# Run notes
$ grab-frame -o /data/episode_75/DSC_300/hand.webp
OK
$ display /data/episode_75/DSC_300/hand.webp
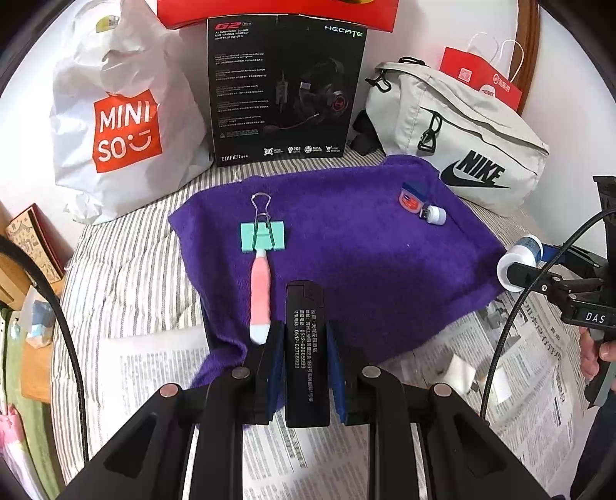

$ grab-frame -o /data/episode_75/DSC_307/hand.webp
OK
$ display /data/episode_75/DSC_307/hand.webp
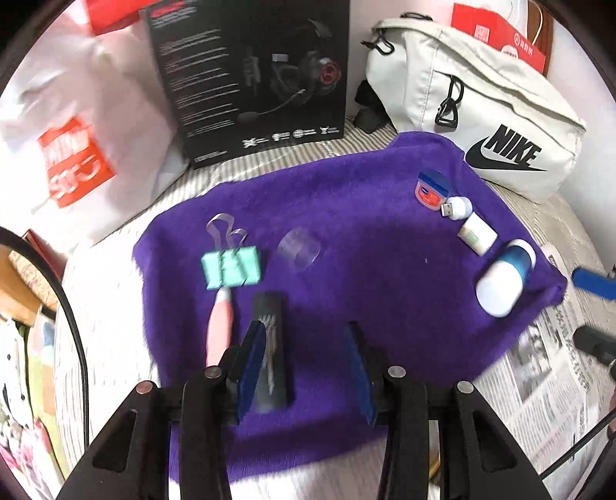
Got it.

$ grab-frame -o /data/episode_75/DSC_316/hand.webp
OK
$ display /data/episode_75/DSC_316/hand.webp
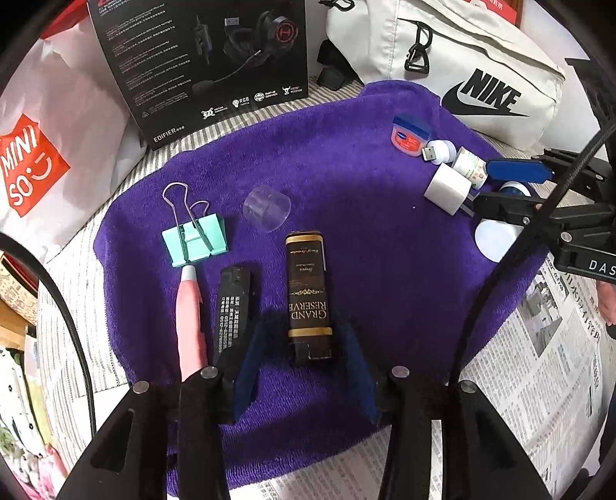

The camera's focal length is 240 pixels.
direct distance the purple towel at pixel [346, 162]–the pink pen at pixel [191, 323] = 17 cm
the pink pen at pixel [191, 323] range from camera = 12 cm
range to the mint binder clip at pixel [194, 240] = 14 cm
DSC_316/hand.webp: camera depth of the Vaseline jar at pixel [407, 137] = 17 cm
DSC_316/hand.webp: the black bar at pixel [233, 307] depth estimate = 12 cm
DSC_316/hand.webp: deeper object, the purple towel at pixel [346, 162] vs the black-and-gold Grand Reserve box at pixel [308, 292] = The purple towel
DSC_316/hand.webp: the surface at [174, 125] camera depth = 21 cm
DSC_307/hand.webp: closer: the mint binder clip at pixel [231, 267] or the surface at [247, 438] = The surface at [247, 438]
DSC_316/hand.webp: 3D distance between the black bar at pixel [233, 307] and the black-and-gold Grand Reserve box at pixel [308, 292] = 4 cm
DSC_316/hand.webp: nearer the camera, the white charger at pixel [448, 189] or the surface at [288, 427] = The surface at [288, 427]
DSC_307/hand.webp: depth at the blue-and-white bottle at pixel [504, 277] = 13 cm
